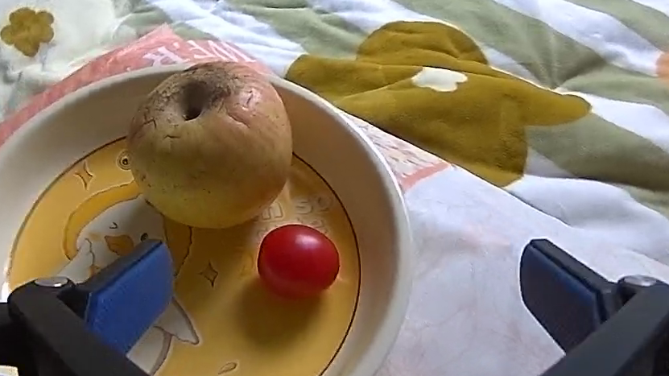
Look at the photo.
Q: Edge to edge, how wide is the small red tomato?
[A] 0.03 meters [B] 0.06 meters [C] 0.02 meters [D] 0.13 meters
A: A
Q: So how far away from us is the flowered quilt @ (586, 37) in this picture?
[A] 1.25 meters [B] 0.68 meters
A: B
